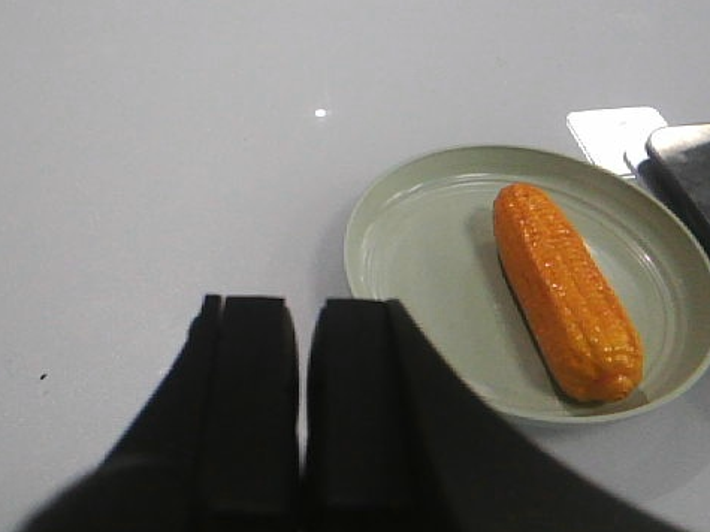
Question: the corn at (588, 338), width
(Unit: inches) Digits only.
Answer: 1.7

